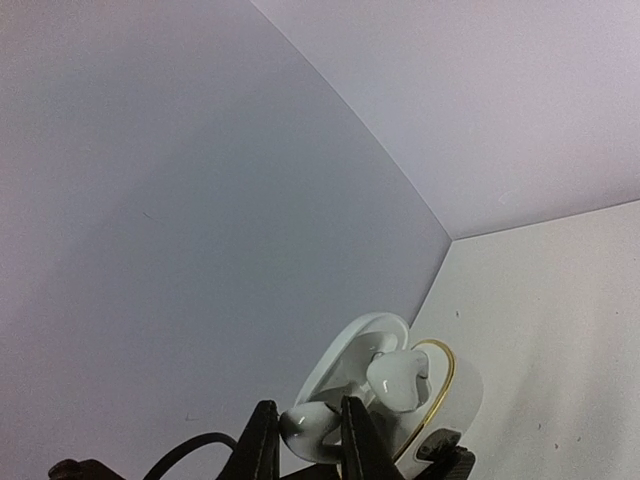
Prompt: Point (x=368, y=227) and point (x=581, y=124): which is further from the camera?
Response: point (x=368, y=227)

Prompt: Depth reading at the open white case near (x=345, y=354), in centimetres? Number only.
Response: 10.3

Prompt: what depth is point (x=313, y=313) at
I need it in centimetres. Number only.
Response: 50.0

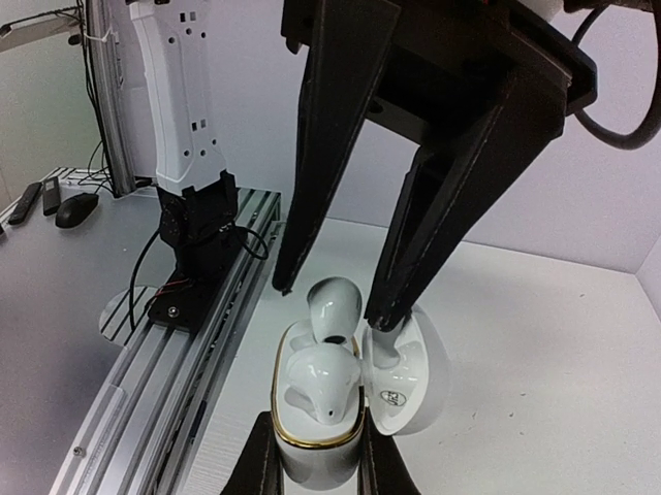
Prompt: Point (x=571, y=393) and the charging case near (x=315, y=447): which is further from the camera?
Response: point (x=571, y=393)

Prompt: Depth reading at point (x=391, y=365), in centimetres? Number only.
Response: 8.3

Prompt: what depth is point (x=53, y=202) at
I need it in centimetres. Number only.
Response: 56.1

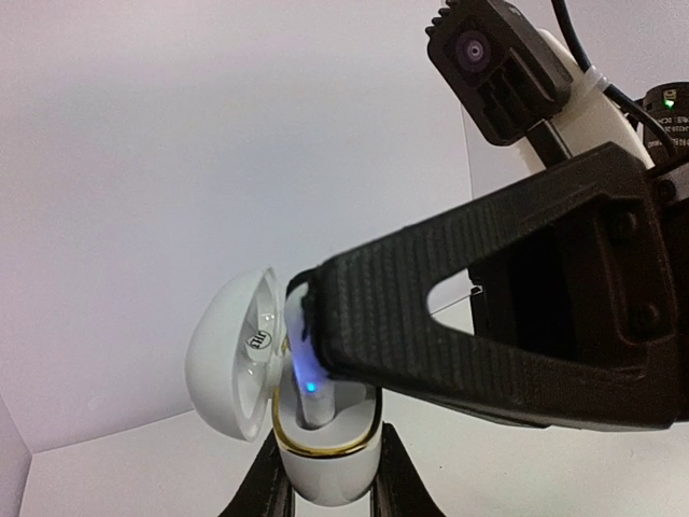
Prompt: Point (x=38, y=181) and the white earbud near (x=311, y=390): which is further from the camera?
Response: point (x=38, y=181)

Prompt: Depth reading at the white charging case near (x=328, y=469), in centimetres? Number only.
Response: 5.9

Prompt: what depth is point (x=41, y=375) at
I need it in centimetres. Number only.
Response: 44.9

